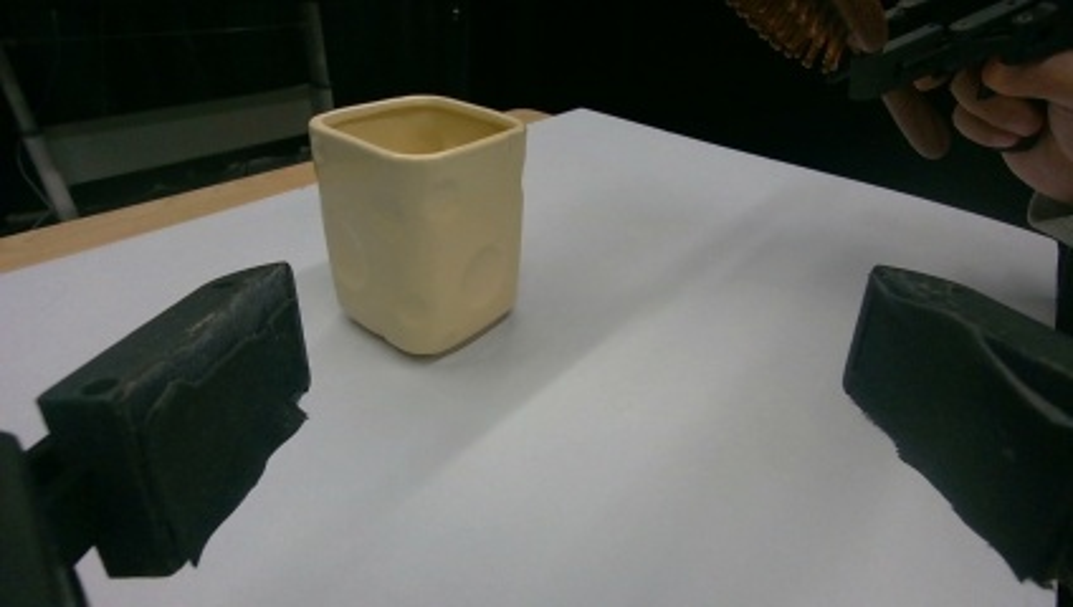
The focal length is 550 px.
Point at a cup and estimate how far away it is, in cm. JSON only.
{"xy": [418, 158], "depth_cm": 22.0}
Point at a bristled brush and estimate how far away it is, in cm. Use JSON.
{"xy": [818, 31], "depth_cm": 25.7}
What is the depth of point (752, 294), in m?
0.361
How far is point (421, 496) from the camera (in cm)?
21.8
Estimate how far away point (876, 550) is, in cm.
21.1
